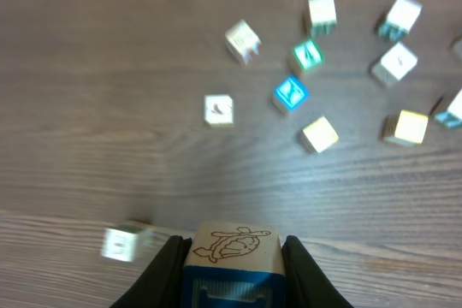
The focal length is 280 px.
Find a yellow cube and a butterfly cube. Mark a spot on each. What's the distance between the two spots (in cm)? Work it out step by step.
Yellow cube: pixel (406, 125), depth ≈ 30.9 cm
Butterfly cube: pixel (458, 109), depth ≈ 30.7 cm
Offset across the image ≈ 5.9 cm
Depth offset = 30.9 − 30.7 = 0.2 cm
Distance = √(offset across the image² + depth offset²) = √(5.9² + 0.2²) = 5.9 cm
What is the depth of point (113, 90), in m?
0.376
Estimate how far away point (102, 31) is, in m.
0.386
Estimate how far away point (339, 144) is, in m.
0.344
